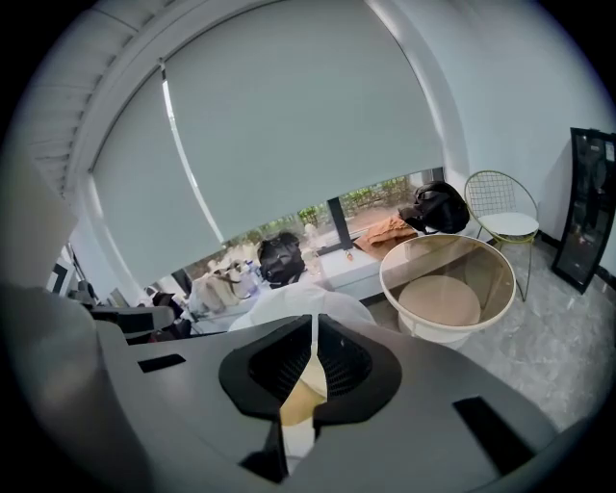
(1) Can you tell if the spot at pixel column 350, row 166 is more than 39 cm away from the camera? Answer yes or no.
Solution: yes
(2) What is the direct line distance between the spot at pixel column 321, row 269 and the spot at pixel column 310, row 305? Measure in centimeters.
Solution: 24.6
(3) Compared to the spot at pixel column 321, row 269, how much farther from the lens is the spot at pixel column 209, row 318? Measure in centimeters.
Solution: 14.2
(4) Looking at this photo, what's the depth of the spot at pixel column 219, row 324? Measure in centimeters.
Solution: 106.1
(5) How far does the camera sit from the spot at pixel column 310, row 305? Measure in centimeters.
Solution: 70.3
